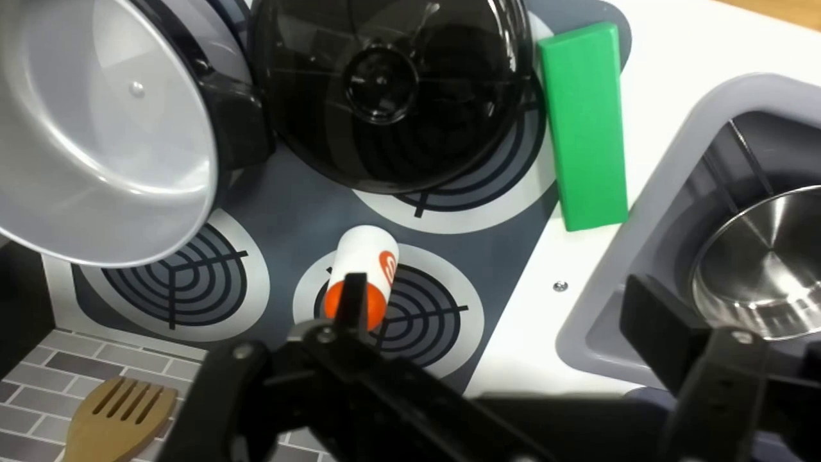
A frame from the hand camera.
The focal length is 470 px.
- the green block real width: 30 millimeters
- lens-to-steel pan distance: 316 millimeters
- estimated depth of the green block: 204 millimeters
